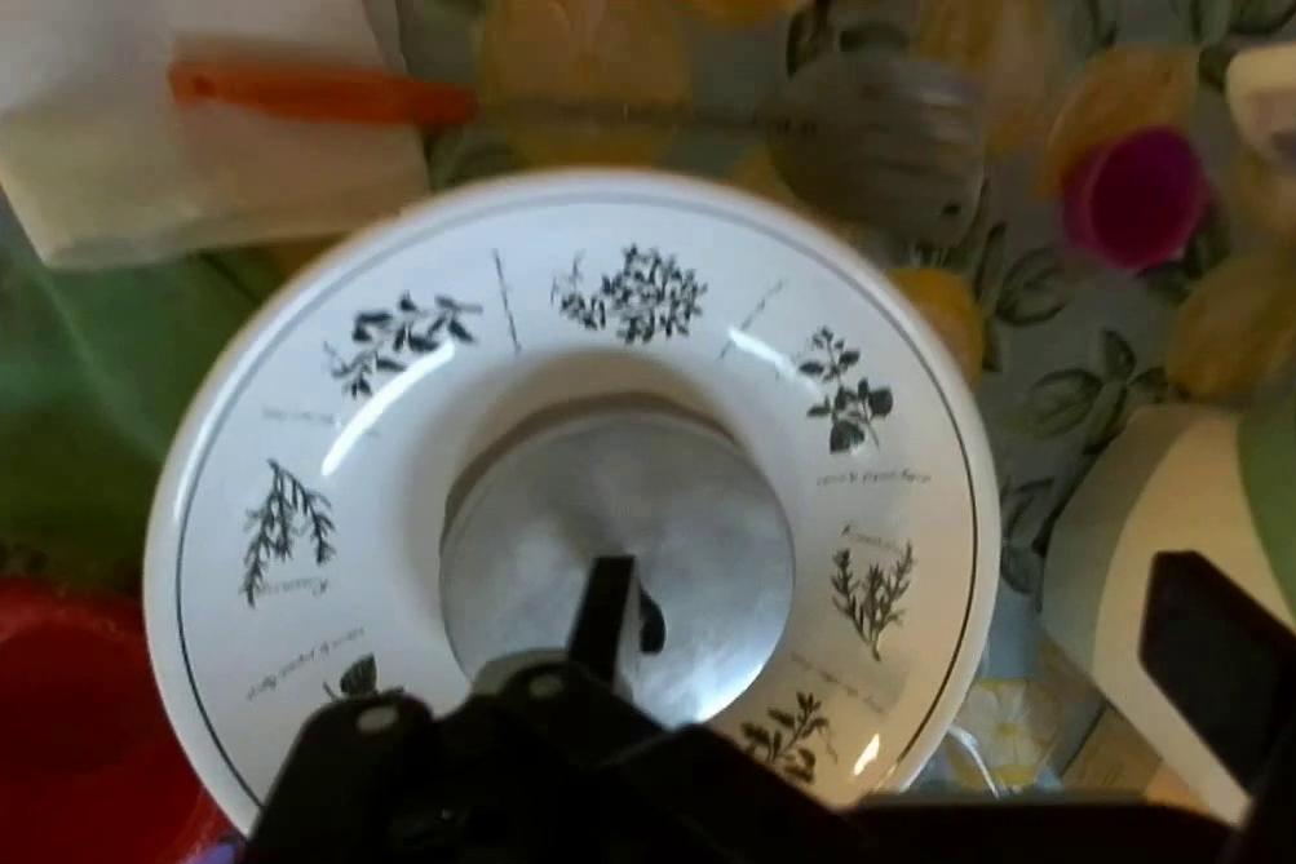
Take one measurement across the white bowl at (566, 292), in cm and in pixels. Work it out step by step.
True size ≈ 31.3 cm
Opposite edges: (153, 511), (994, 475)
Apparent size = √((994 - 153)² + (511 - 475)²) = 842 px
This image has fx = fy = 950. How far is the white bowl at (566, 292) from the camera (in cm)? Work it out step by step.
Depth = focal length × true size / apparent size = 950 × 31.3 / 842 = 35.3 cm
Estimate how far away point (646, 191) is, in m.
0.323
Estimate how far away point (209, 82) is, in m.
0.336
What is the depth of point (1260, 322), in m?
0.481
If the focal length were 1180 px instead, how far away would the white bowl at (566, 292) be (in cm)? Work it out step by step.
Depth = focal length × true size / apparent size = 1180 × 31.3 / 842 = 43.9 cm
